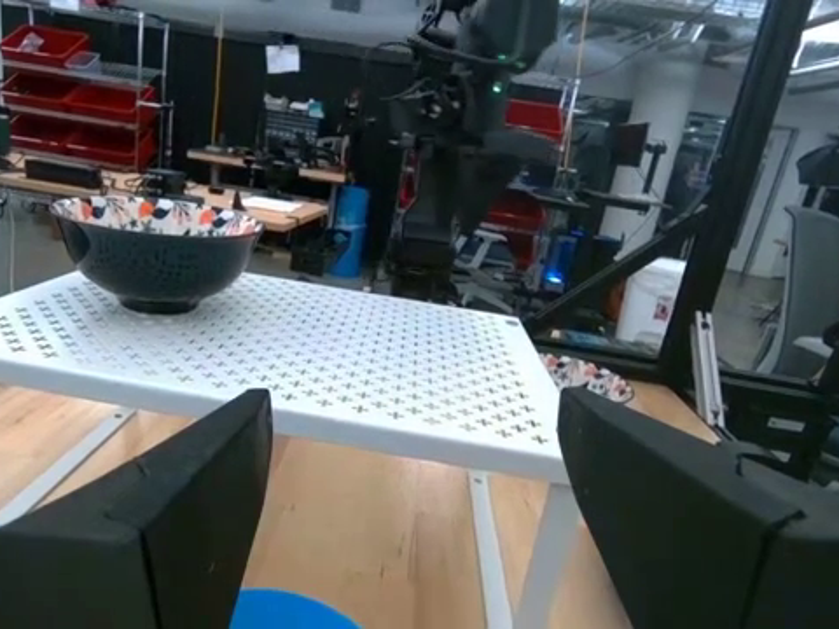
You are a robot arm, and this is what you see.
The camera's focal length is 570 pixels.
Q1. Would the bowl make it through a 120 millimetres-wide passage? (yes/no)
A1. yes

